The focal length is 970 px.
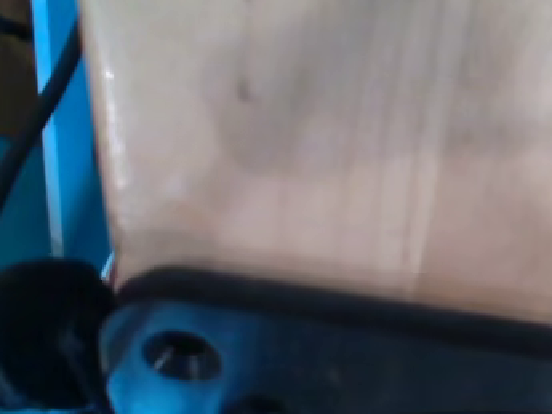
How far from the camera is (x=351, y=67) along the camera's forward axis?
11.3cm

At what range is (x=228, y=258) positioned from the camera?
13.8 cm

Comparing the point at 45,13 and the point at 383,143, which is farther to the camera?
the point at 45,13

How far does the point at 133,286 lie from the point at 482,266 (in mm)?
51

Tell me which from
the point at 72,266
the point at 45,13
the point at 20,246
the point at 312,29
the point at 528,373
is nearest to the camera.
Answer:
the point at 312,29

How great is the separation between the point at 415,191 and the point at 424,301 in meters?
0.02

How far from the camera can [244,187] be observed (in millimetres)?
128

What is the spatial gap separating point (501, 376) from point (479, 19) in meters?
0.06

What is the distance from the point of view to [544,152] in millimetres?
115

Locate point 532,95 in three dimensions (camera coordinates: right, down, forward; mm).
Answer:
(29, -13, 111)

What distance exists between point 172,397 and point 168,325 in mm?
17

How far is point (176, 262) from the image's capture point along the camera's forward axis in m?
0.14

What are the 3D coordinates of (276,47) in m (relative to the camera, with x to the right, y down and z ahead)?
(0.000, -0.018, 0.113)

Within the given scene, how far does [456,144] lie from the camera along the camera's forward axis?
0.385ft

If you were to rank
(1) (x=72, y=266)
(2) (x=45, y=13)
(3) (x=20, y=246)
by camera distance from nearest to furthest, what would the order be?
(1) (x=72, y=266) < (2) (x=45, y=13) < (3) (x=20, y=246)

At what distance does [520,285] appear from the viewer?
0.13 metres

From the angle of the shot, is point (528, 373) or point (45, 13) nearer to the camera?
point (528, 373)

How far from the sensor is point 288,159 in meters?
0.12

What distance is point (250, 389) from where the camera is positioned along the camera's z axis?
0.489 feet

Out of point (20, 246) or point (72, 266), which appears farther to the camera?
point (20, 246)

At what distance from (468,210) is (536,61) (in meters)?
0.02

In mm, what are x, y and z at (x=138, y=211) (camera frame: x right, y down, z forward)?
(-19, 1, 135)

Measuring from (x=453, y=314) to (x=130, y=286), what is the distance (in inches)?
1.86
